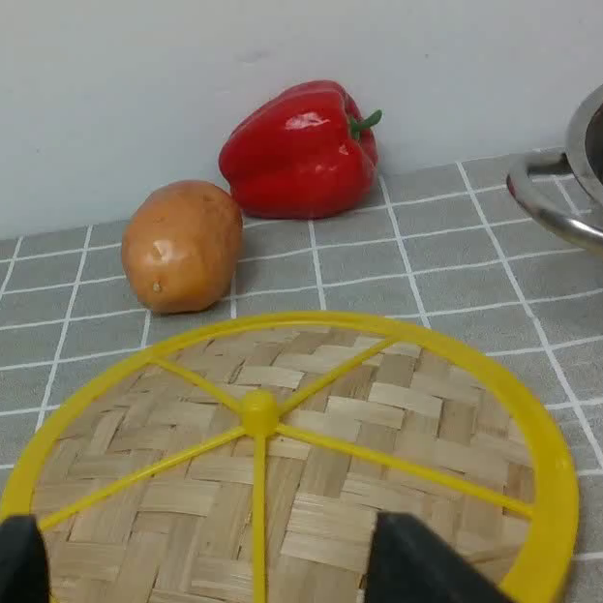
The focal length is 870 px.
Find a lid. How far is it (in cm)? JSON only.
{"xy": [207, 477], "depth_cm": 32.2}
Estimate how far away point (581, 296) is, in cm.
42.2
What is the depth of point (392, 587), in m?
0.103
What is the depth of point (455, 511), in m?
0.300
